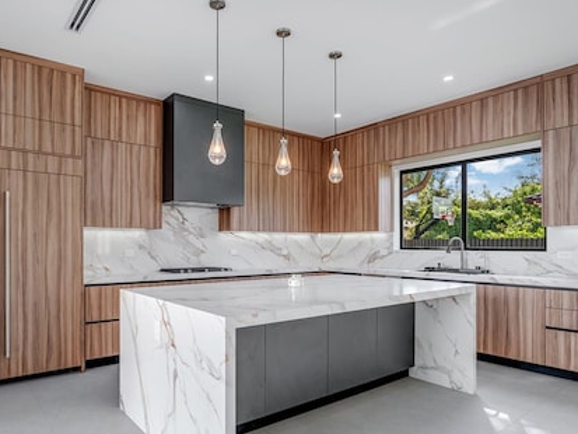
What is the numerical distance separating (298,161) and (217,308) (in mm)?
4426

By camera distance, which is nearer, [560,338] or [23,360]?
[23,360]

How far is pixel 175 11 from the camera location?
2858 mm

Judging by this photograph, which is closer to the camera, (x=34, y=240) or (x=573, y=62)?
(x=34, y=240)

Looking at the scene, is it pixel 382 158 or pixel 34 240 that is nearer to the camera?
pixel 34 240

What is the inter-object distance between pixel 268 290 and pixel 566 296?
9.01 feet

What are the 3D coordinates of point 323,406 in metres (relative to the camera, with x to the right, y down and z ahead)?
(0.24, 1.36, 2.89)

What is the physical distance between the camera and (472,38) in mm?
3527

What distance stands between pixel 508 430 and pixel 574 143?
2697mm

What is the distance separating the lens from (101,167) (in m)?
4.08

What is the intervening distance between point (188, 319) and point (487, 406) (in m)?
2.35

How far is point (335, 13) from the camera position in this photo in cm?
301

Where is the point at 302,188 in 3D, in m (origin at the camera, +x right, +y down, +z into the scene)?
(0.17, -0.40, 6.15)

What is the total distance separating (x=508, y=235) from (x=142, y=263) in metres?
4.13

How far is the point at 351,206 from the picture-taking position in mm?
5963

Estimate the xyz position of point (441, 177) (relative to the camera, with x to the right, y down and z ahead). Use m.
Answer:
(1.89, -0.48, 5.60)

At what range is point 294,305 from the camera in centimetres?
207

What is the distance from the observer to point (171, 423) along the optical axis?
208cm

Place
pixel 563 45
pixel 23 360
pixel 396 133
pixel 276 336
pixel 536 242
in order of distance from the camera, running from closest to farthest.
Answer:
pixel 276 336 → pixel 23 360 → pixel 563 45 → pixel 536 242 → pixel 396 133

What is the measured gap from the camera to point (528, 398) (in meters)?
3.28

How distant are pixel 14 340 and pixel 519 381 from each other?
4284mm

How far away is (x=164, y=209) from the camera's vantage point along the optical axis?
191 inches

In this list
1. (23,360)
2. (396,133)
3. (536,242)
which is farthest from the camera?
(396,133)
